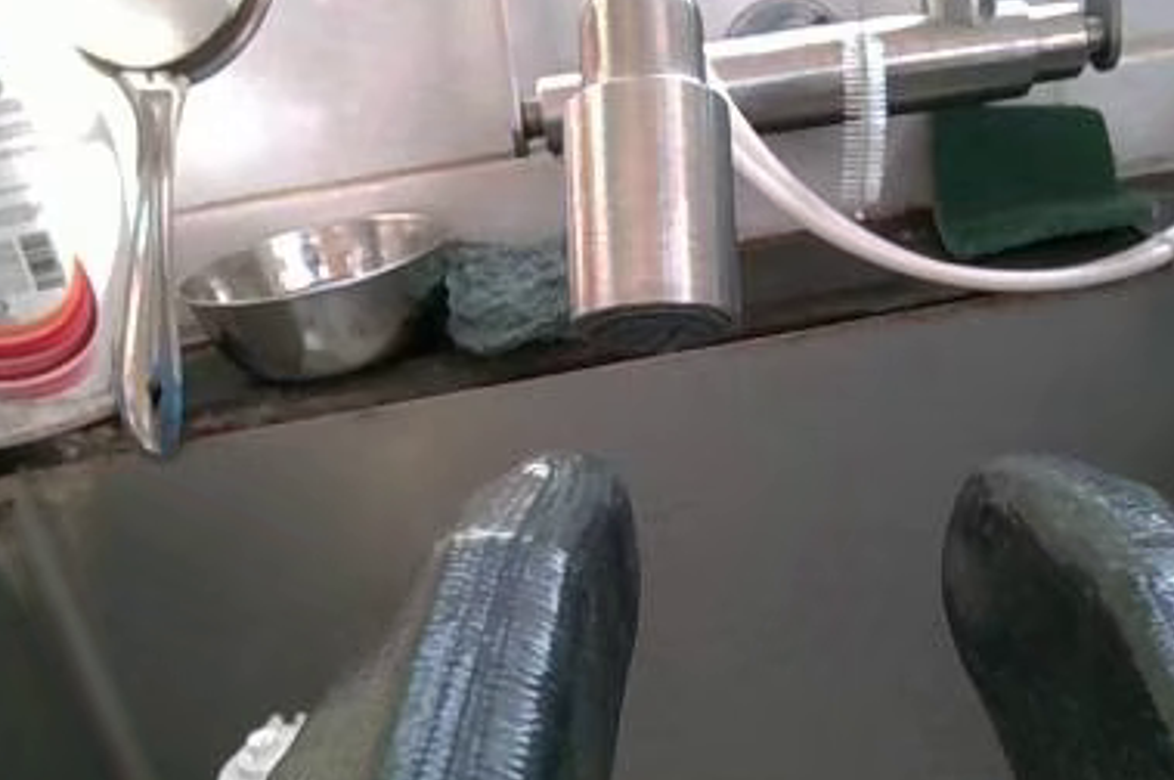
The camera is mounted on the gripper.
Find the true width of the smaller bowl. Use a full sentence.
Side to side, the width of the smaller bowl is about 7.2 centimeters.
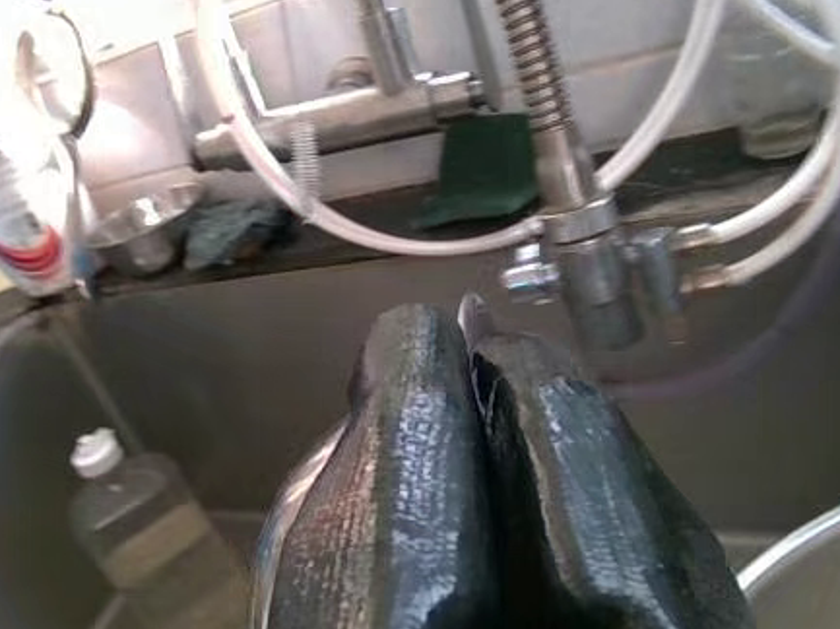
Find the true width of the bottle @ (140, 523). Use a full sentence.
Side to side, the width of the bottle @ (140, 523) is about 7.6 centimeters.
